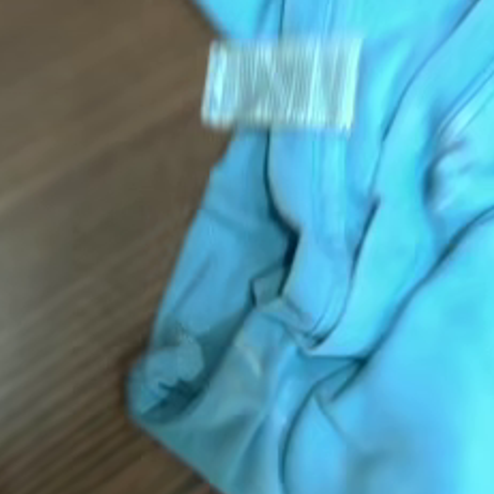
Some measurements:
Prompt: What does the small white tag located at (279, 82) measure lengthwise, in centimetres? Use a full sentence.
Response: Along its longest axis, the small white tag located at (279, 82) measures 4.6 cm.

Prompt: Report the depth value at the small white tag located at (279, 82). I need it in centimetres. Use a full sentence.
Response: The camera is separated from the small white tag located at (279, 82) by 20.6 cm.

